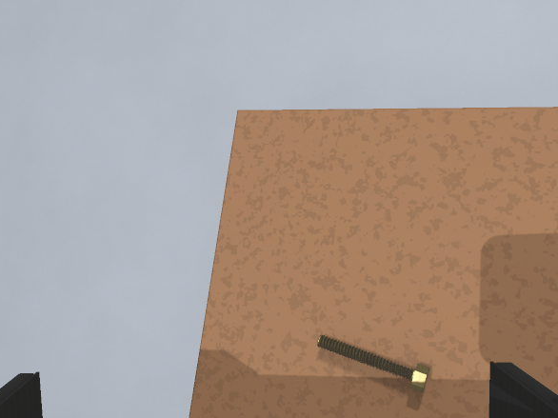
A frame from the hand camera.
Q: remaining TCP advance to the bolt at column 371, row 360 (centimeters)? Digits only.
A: 2.9
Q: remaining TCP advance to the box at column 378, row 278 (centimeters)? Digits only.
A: 3.9
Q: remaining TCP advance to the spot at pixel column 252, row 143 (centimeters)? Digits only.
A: 6.6
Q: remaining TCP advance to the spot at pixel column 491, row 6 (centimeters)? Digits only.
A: 7.6
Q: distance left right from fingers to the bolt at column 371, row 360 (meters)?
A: right: 0.031
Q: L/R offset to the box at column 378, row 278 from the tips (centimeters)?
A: right: 3.5
